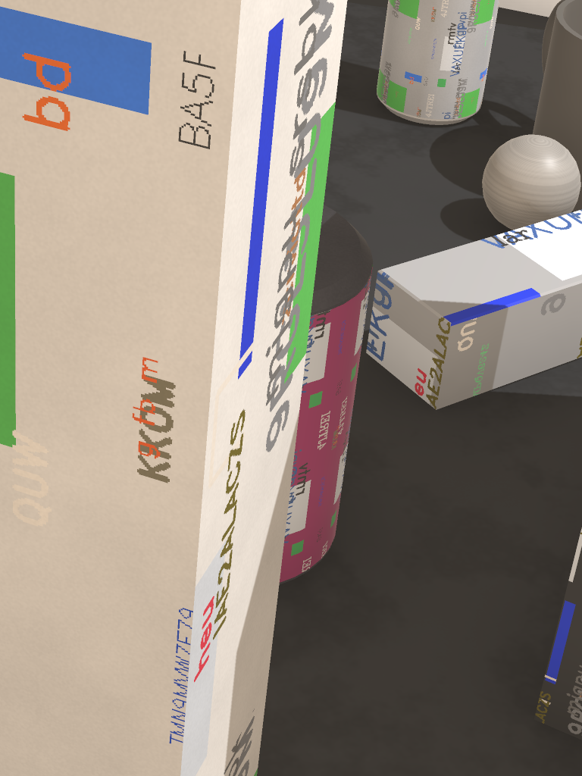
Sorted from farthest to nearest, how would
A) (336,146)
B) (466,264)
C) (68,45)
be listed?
(336,146), (466,264), (68,45)

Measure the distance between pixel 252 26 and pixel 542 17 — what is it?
114.17 inches

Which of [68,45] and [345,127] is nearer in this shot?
[68,45]

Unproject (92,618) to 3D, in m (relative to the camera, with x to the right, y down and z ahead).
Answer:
(-0.040, 0.046, 0.334)

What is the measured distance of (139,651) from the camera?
1.096 ft

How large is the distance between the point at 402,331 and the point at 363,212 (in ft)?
0.428

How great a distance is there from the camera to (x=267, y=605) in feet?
1.263

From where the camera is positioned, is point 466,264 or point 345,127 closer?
point 466,264

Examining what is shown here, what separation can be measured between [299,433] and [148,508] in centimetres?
18.0

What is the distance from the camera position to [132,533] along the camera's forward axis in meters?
0.318

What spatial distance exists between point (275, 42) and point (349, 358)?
0.224m

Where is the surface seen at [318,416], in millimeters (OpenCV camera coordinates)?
(8, 8, 491)

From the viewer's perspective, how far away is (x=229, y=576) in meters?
0.342

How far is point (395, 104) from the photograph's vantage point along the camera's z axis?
2.672 feet

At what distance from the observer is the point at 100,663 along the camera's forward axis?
340 millimetres

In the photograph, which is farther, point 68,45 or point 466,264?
point 466,264

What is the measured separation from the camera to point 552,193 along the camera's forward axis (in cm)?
70.8

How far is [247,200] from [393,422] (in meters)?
0.332

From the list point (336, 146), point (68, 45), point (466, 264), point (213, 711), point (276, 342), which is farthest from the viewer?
point (336, 146)

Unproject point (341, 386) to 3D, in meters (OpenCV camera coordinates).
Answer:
(0.015, 0.000, 0.494)

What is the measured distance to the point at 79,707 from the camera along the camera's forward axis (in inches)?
13.76

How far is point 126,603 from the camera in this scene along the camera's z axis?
1.077 ft

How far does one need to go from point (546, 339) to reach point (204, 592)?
0.333 metres
